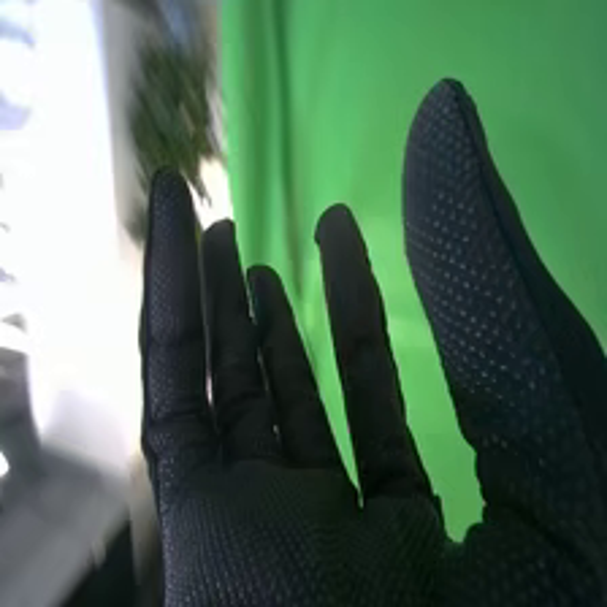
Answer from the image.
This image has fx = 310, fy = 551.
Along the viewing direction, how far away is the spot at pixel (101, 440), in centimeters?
approximately 273.2 centimeters
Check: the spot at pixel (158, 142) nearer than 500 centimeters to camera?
yes
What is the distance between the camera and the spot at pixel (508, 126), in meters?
approximately 1.034 meters
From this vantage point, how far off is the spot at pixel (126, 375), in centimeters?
approximately 259.6 centimeters
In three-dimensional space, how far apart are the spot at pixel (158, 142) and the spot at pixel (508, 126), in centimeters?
approximately 260.7 centimeters
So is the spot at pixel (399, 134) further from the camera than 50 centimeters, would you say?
yes
